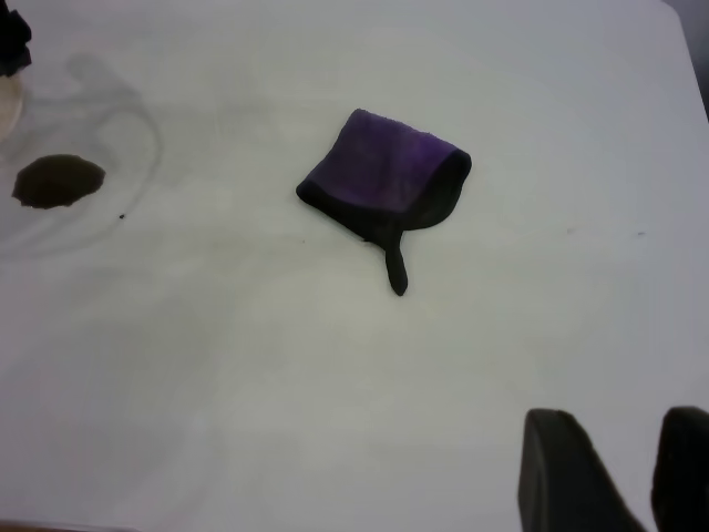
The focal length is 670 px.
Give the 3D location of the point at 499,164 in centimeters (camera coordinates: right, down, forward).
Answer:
(13.4, -9.6, 60.2)

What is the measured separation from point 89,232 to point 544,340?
37.2 centimetres

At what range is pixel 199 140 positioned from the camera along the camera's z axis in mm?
604

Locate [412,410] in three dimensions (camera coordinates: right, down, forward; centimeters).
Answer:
(4.6, 10.0, 48.6)

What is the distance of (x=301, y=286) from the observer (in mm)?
533

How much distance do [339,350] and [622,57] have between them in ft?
1.39

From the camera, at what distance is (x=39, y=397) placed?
19.01 inches

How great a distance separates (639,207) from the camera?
58.3 centimetres

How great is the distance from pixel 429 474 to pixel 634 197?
306 millimetres

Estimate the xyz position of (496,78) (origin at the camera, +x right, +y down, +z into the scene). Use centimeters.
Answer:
(14.3, -18.7, 65.4)

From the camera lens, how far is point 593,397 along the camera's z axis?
0.50 metres

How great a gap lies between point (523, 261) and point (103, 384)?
338mm

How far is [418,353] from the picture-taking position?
1.670 ft

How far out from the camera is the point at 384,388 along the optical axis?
19.44 inches

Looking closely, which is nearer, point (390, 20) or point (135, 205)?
point (135, 205)

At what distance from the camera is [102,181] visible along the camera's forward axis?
22.75 inches

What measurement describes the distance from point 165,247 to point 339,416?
0.20 meters

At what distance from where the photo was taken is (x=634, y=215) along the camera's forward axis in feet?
1.90

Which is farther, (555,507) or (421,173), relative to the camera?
(421,173)

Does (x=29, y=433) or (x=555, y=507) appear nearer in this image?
(x=555, y=507)

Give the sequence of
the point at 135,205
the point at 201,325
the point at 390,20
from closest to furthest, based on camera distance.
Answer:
the point at 201,325 < the point at 135,205 < the point at 390,20

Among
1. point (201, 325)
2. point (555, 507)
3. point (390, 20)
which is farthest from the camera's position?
point (390, 20)

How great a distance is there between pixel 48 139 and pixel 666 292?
53.7 centimetres
